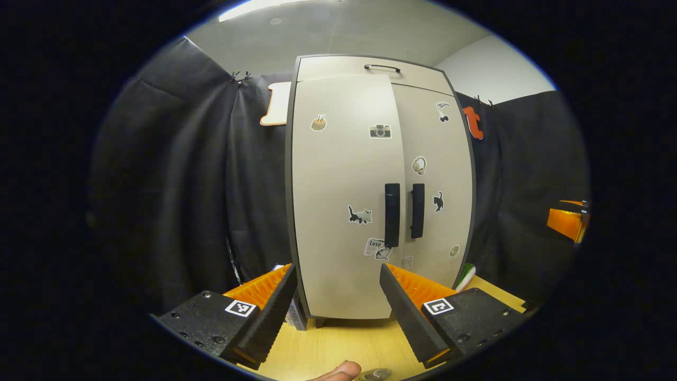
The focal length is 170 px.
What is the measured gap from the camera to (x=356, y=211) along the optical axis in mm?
346

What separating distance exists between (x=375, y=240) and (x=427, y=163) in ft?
0.775

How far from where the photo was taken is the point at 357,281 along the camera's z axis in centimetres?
34.7

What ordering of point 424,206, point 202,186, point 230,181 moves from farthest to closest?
point 230,181, point 202,186, point 424,206

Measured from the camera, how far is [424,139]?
1.159 feet

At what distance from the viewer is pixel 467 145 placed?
354mm

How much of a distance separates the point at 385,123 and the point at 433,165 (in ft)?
0.529

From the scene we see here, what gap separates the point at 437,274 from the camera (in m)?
0.362

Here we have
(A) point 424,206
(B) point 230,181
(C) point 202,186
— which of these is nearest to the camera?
(A) point 424,206

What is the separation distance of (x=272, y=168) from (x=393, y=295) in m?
0.746

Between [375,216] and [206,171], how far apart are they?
26.13 inches

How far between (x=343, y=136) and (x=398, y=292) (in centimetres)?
33.2

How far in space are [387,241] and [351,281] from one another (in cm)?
14.4

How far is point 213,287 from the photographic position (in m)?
0.439

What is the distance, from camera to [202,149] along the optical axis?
0.505m

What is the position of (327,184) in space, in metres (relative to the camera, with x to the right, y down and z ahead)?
(-0.020, -0.019, 0.347)

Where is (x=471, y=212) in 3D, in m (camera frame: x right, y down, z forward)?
(0.370, 0.062, 0.356)

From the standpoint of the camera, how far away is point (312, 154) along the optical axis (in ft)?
1.138

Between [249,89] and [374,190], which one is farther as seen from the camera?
[249,89]

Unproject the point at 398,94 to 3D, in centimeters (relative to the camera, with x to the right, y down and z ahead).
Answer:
(15.9, -29.4, 35.4)

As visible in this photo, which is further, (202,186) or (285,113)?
(285,113)

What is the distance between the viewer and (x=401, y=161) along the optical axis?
12.95 inches
